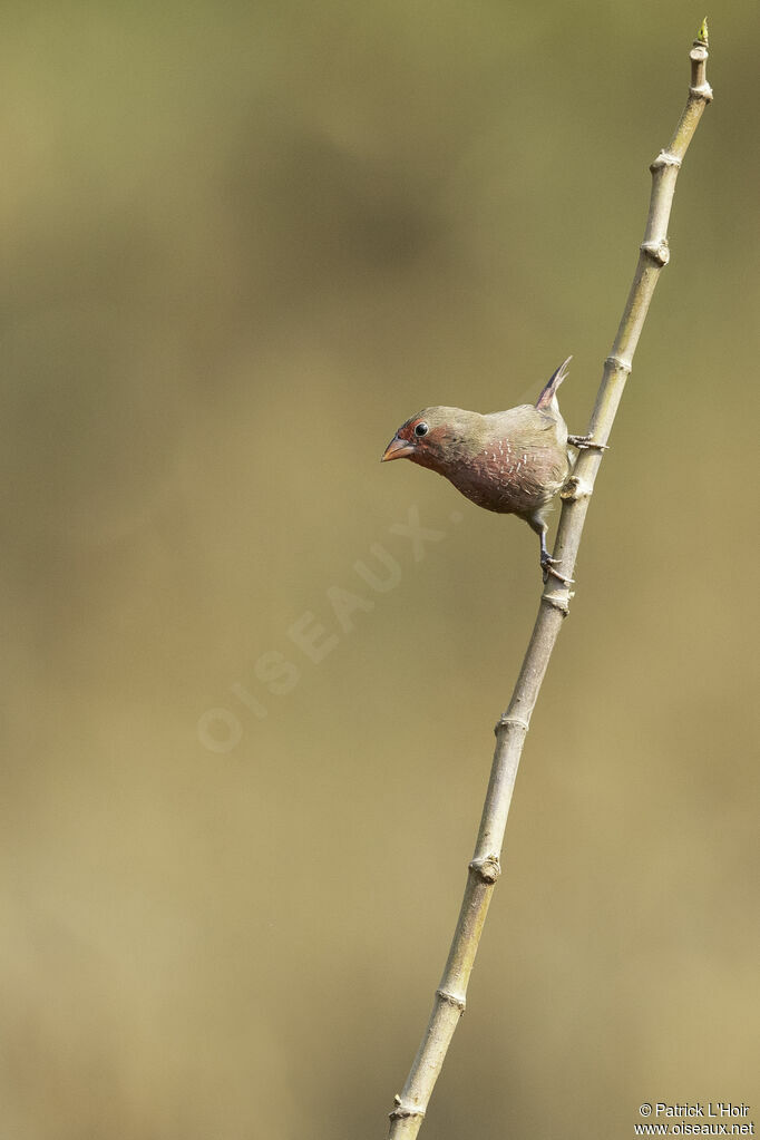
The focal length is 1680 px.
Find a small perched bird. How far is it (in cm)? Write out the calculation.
Pixel: (497, 455)
Edge pixels: (397, 435), (570, 468)
Apparent size = √((570 − 397)² + (468 − 435)²) = 176 px
Actual size ≈ 7.2 cm
Distance from the camera = focal length × actual size / apparent size = 1680 × 7.2 / 176 = 68.7 cm
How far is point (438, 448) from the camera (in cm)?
65.6
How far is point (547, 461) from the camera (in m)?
0.709
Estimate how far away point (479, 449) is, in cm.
67.1
